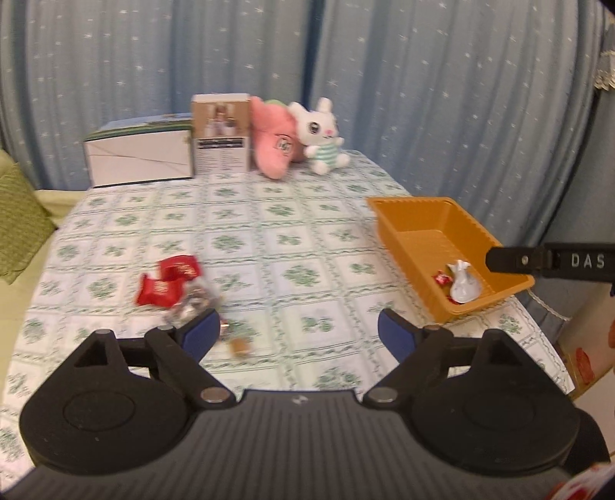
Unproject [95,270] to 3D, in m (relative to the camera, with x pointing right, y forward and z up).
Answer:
(-0.324, 0.372, -0.043)

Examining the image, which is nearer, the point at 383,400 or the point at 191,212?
the point at 383,400

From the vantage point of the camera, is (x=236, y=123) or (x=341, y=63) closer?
(x=236, y=123)

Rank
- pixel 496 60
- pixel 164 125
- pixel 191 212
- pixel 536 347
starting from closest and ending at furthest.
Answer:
1. pixel 536 347
2. pixel 191 212
3. pixel 164 125
4. pixel 496 60

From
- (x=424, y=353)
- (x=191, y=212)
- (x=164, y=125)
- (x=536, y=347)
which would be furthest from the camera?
(x=164, y=125)

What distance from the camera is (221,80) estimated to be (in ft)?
2.631

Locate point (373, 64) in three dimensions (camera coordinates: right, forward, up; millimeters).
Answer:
(236, 769, 571)

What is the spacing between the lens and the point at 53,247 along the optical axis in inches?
15.33

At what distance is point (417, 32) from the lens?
2.279 feet

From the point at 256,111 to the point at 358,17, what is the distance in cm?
44.2

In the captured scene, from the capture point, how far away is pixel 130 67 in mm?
716

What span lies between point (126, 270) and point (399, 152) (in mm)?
939

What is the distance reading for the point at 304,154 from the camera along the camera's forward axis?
675mm

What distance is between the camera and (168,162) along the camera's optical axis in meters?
0.599

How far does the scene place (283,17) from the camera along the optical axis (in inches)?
24.58

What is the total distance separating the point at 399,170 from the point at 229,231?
0.769 m

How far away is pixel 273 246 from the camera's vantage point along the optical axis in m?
0.469

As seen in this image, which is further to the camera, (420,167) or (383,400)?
(420,167)

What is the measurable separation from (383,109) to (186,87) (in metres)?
0.678

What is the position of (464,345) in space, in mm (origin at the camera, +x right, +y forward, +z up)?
(56, 83, -35)

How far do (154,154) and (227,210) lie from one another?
0.797ft

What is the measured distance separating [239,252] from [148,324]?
18.5 centimetres

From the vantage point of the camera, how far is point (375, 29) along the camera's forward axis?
682 mm
